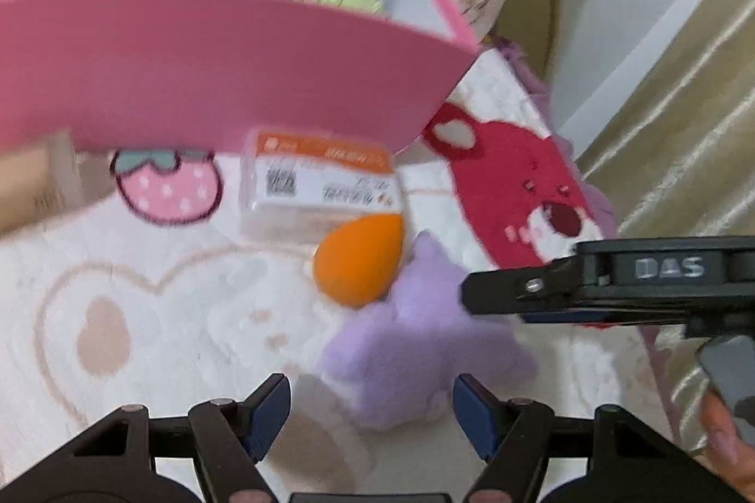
> Splitting the photo down the middle, which half would be safe to throw away if the part of the pink box @ [198, 69] is needed, right or left?
right
> Sweeping sideways from the photo's centre, which direction gets you to the edge without ever passing the pink box @ [198, 69], right or left?
right
